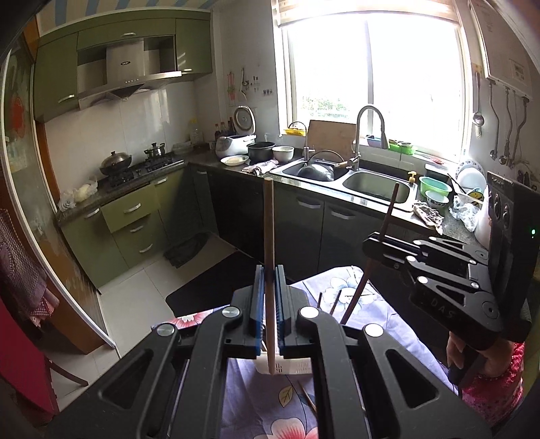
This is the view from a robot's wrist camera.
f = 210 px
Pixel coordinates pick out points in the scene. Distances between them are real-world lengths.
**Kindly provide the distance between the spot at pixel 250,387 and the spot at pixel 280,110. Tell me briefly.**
roughly 1.73 meters

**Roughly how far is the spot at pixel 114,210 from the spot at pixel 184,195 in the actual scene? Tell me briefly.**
About 0.67 meters apart.

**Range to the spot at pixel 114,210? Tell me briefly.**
I'd estimate 1.22 meters.

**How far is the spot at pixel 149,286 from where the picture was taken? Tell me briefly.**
The camera is 1.48 meters from the spot at pixel 149,286.

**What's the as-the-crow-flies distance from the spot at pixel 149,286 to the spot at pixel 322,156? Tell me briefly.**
Around 1.70 meters.

